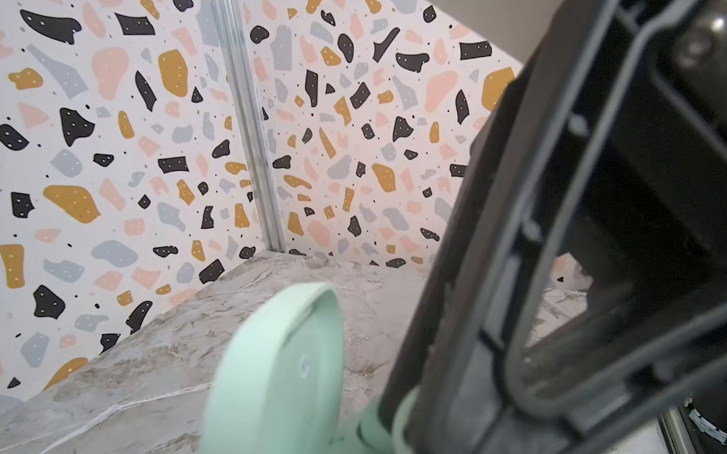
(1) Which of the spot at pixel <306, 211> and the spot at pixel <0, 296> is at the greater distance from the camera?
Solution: Probably the spot at pixel <306, 211>.
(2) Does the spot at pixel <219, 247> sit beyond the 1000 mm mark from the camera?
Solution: no
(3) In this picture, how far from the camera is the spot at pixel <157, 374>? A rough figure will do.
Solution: 481 mm, roughly.
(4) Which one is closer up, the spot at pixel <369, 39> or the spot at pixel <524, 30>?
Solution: Should be the spot at pixel <524, 30>.
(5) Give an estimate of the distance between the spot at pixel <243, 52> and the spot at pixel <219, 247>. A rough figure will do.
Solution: Estimated: 349 mm.
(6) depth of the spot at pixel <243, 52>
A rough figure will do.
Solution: Depth: 758 mm.
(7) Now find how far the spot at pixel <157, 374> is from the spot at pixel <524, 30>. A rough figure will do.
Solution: That's roughly 542 mm.
